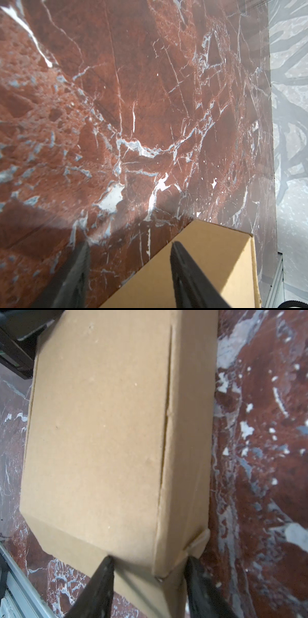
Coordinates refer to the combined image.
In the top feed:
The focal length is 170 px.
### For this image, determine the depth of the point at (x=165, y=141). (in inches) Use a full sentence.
The camera sees the point at (x=165, y=141) at a depth of 6.0 inches.

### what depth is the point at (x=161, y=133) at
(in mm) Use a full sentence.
Relative to the camera, the point at (x=161, y=133) sits at a depth of 149 millimetres.

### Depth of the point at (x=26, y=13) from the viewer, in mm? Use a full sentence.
The point at (x=26, y=13) is at a depth of 72 millimetres.

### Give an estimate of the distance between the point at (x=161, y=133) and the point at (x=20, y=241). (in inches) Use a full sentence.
The 3D distance between the point at (x=161, y=133) and the point at (x=20, y=241) comes to 4.5 inches.

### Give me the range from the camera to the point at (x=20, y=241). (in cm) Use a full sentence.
Looking through the camera, the point at (x=20, y=241) is about 6.9 centimetres away.

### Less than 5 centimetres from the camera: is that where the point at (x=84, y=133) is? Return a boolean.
false

